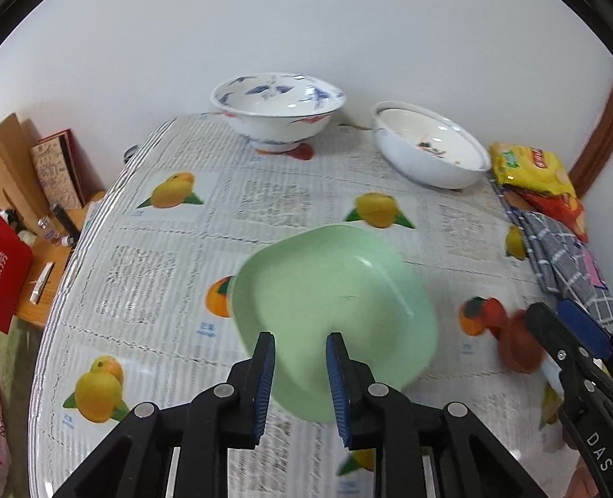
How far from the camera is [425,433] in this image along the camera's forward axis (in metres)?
0.058

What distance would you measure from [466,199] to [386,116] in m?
0.182

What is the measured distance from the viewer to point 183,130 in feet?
1.248

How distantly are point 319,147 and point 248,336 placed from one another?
30.0cm

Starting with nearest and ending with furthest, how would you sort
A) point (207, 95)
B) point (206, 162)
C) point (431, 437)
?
point (431, 437), point (206, 162), point (207, 95)

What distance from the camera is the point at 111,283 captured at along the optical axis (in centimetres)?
21.0

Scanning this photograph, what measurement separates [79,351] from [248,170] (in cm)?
28.4

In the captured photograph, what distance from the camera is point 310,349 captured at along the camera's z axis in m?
0.191

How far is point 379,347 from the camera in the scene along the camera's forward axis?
7.68 inches

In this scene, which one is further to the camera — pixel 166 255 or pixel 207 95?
pixel 207 95

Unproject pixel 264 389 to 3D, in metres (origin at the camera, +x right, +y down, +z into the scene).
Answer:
(-0.014, 0.048, 0.081)

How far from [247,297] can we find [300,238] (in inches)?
2.50

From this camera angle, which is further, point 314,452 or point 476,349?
point 476,349

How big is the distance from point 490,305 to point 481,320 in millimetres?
29

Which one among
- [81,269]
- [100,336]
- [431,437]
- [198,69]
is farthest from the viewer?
[198,69]

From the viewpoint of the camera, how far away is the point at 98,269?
0.707 ft

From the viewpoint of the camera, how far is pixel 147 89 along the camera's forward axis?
1.222ft

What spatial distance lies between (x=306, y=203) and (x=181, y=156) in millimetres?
201

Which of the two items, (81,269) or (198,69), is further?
(198,69)

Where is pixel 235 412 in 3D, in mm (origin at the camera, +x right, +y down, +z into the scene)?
(-21, 49, 66)

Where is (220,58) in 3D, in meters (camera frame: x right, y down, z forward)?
(-0.143, -0.333, 0.350)

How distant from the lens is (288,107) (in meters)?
0.390

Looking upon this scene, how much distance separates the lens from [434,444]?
0.057 m
